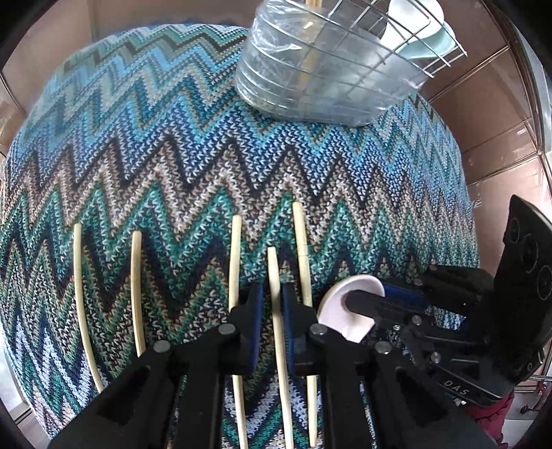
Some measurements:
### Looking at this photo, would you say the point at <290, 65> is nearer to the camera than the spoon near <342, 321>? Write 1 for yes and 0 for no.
1

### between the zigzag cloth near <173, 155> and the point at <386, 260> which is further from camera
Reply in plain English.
Depth comparison of the zigzag cloth near <173, 155> and the point at <386, 260>: the farther is the point at <386, 260>.

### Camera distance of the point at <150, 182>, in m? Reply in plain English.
The depth of the point at <150, 182> is 0.111 metres.

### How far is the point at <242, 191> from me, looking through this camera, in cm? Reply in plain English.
The point at <242, 191> sits 12.7 centimetres from the camera.

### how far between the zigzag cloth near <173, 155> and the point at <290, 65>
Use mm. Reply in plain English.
From the zigzag cloth near <173, 155> to the point at <290, 65> it is 91 millimetres.

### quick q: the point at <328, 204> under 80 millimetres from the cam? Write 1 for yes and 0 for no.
0

